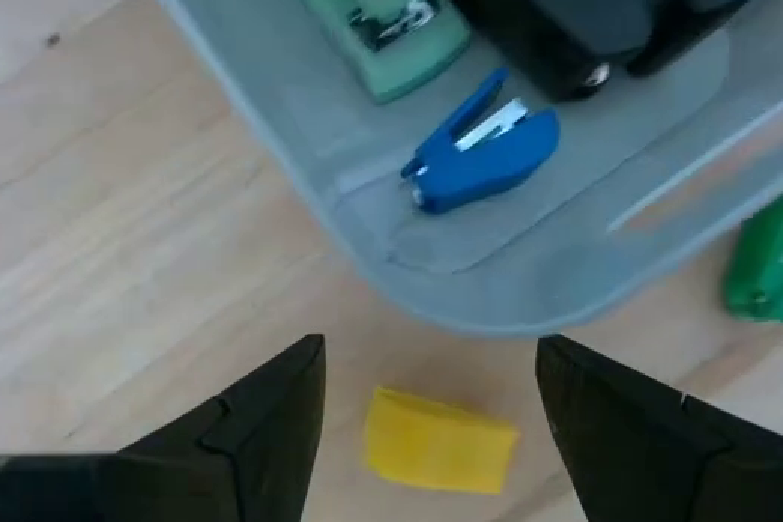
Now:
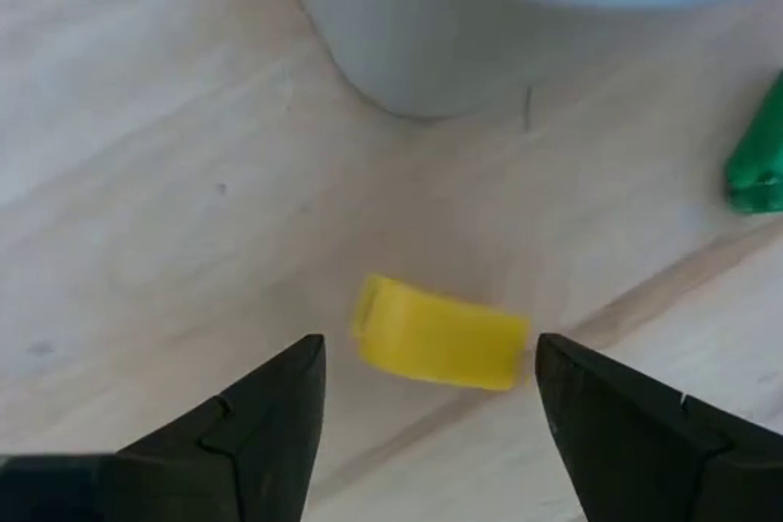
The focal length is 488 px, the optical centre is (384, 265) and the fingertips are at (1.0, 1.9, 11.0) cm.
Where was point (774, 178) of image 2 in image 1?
[763, 297]
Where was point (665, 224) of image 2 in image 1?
[675, 338]
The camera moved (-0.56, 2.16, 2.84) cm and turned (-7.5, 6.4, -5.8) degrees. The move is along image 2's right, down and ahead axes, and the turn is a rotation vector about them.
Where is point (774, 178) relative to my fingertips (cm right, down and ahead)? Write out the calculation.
In image 1: (763, 297)
Lens distortion: small
Corrected for the turn = (763, 297) rotated by (7.5, -6.4, 5.8) degrees = (679, 266)
Parallax in x = 679 - 774 = -95 px
Pixels from centre = 679 - 384 = 295 px
Depth = (focal length * move right - pixels from centre * move ahead) / parallax = (488 * (-0.56) - 295 * 2.84) / (-95) = (-273.28 - 837.8) / (-95) = -1111.08 / (-95) = 11.7 cm
Right of the camera ≈ 9.5 cm
Down from the camera ≈ -2.1 cm
Offset = (right, down, depth) - fingertips = (9.5, -2.1, 11.7) - (1.0, 1.9, 11.0) = (8.5, -4.0, 0.7) cm
If I closed now, would that point be between the fingertips? no
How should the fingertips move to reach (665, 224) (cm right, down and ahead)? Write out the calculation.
In image 1: (675, 338)
Lens distortion: small
Corrected for the turn = (675, 338) rotated by (7.5, -6.4, 5.8) degrees = (597, 296)
Parallax in y = 296 - 224 = 72 px
Pixels from centre = 296 - 265 = 31 px
Depth = (focal length * move down - pixels from centre * move ahead) / parallax = (488 * 2.16 - 31 * 2.84) / 72 = (1054.08 - 88.04) / 72 = 966.04 / 72 = 13.4 cm
Right of the camera = (x - centre x) * depth / focal length = (665 - 384) * 13.4 / 488 = 7.7 cm
Down from the camera = (y - centre y) * depth / focal length = (224 - 265) * 13.4 / 488 = -1.1 cm
Offset = (right, down, depth) - fingertips = (7.7, -1.1, 13.4) - (1.0, 1.9, 11.0) = (6.7, -3.0, 2.4) cm
If I closed now, would that point be between the fingertips? no
